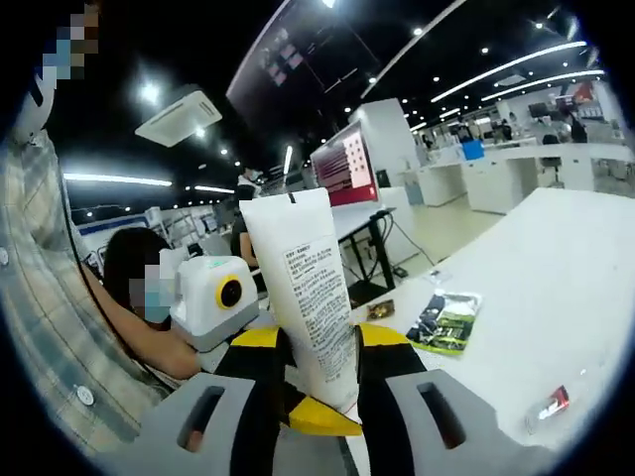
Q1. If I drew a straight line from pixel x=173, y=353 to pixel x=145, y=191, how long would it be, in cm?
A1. About 516.8 cm apart.

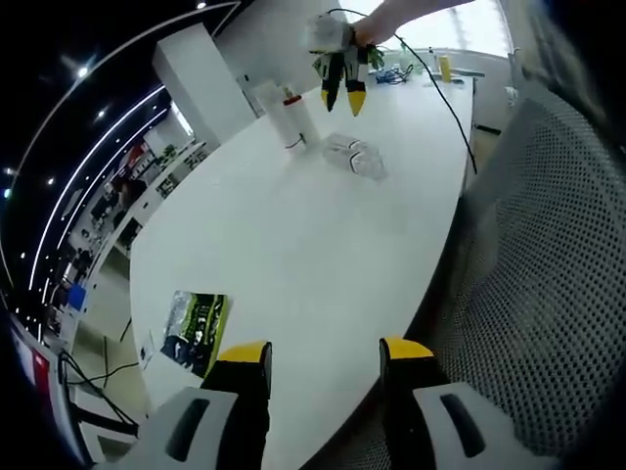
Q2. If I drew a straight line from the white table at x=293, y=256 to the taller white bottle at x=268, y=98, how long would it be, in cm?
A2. About 31.3 cm apart.

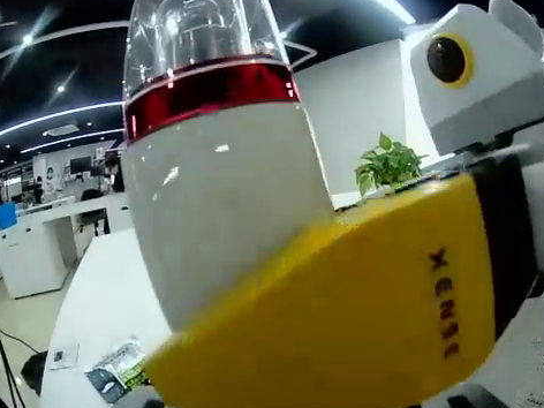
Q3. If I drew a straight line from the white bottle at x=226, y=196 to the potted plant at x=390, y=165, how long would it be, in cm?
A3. About 114.5 cm apart.

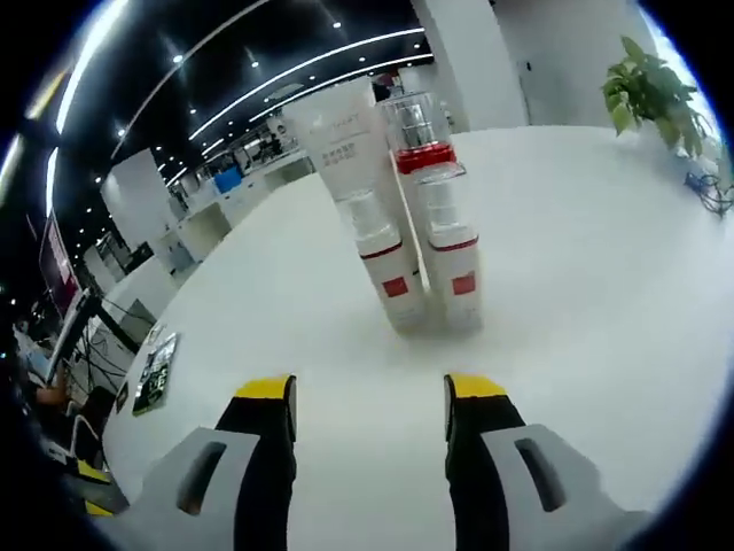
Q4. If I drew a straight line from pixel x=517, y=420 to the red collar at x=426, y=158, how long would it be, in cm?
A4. About 13.4 cm apart.

